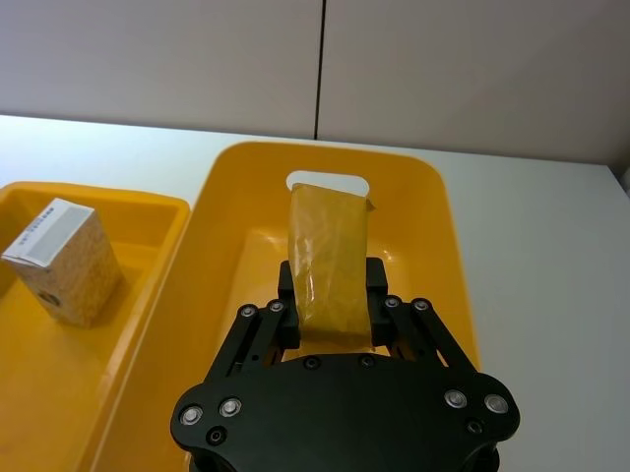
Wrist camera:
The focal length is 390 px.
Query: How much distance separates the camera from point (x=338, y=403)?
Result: 0.106m
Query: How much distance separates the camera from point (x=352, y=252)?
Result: 0.161m
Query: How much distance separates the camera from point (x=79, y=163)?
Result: 0.479m
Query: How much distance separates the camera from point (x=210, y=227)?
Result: 0.323m
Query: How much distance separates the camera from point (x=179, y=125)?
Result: 0.541m
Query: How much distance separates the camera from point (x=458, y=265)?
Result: 0.276m
